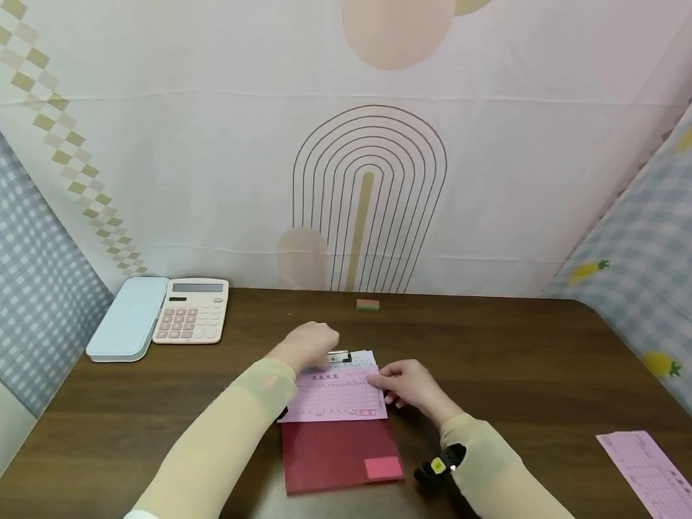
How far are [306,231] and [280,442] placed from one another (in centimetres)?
37.0

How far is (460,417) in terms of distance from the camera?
1.415ft

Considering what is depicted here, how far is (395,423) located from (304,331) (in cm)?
20.1

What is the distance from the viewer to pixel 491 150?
1.763 feet

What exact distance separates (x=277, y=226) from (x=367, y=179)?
182 millimetres

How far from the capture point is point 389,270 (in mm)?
708

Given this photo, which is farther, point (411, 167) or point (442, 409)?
point (411, 167)

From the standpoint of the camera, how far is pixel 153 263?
25.75 inches

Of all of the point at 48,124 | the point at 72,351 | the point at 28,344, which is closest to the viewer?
the point at 48,124

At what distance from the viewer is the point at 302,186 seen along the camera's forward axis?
55.8 cm

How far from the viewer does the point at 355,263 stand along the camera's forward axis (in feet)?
2.254

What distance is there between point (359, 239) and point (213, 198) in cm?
27.3

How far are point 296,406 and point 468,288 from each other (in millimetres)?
444

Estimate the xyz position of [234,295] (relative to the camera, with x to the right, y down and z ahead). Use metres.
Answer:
(-0.227, 0.080, 0.683)

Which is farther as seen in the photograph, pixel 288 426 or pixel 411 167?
pixel 411 167

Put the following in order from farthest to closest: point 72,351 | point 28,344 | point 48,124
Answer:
1. point 72,351
2. point 28,344
3. point 48,124

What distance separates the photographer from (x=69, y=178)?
0.468m

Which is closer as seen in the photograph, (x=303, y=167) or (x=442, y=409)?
(x=442, y=409)

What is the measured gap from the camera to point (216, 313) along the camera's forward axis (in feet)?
2.070

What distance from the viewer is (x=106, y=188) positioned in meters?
0.500

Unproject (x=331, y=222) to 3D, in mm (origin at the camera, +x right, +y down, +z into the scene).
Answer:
(-27, -73, 616)

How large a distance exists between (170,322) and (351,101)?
1.664 ft

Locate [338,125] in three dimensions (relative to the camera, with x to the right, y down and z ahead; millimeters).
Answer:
(-12, -212, 490)
